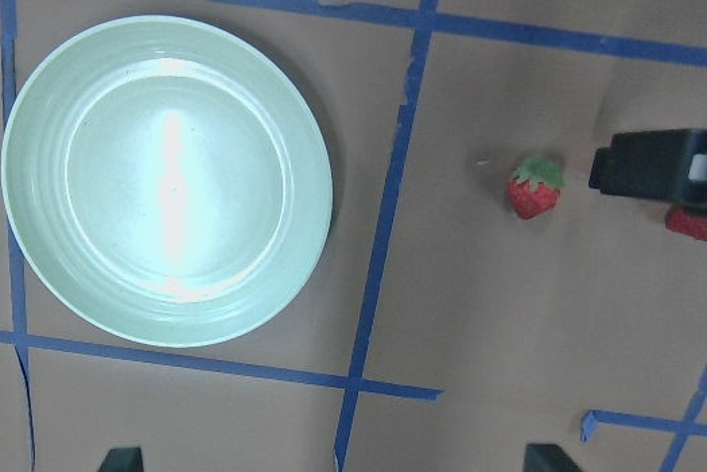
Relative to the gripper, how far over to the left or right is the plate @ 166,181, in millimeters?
Best guess: 91 mm to the left.
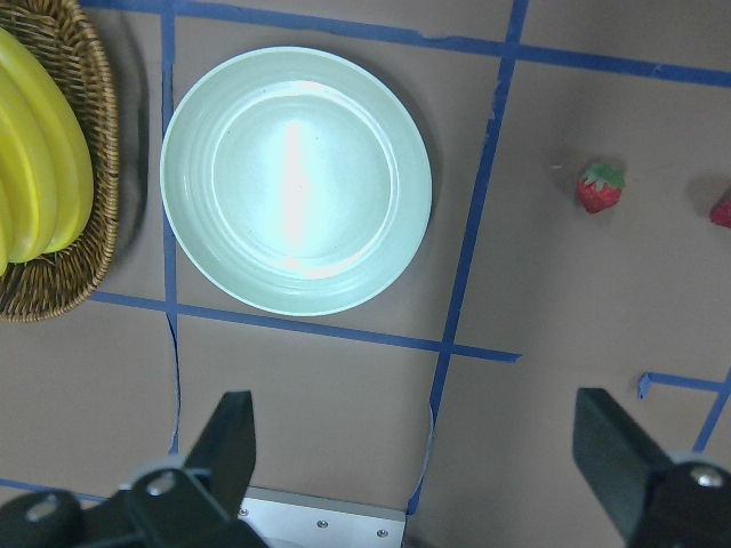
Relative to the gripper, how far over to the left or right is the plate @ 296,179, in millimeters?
Best guess: 75 mm to the left.
